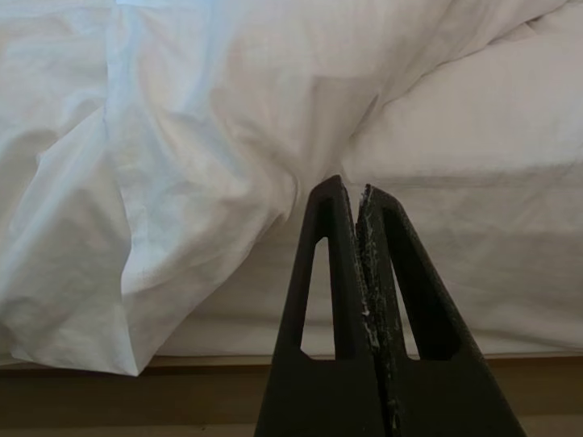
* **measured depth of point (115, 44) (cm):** 39
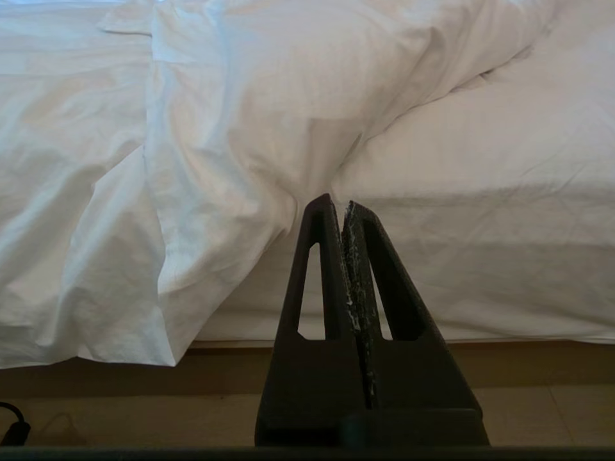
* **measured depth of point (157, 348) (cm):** 35
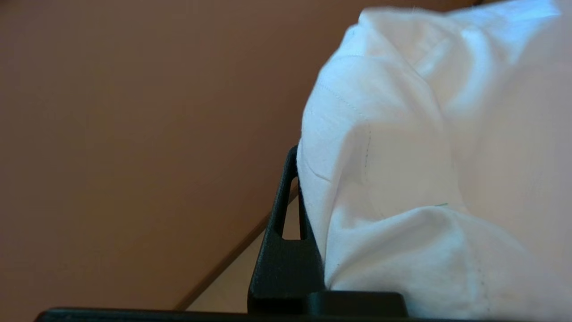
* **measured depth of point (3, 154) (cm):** 45
